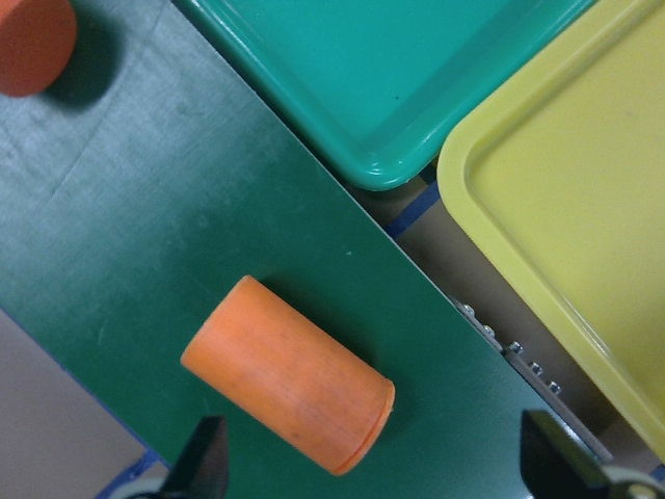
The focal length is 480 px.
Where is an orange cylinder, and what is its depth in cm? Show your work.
Pixel: (257, 350)
Opposite edges: (211, 316), (374, 439)
Apparent size = sqrt((374 - 211)^2 + (439 - 316)^2) = 204 px
True size: about 8.0 cm
Distance = focal length * true size / apparent size = 480 * 8.0 / 204 = 18.8 cm
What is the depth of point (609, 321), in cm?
29.8
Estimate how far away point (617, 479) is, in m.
0.11
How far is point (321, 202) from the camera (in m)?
0.22
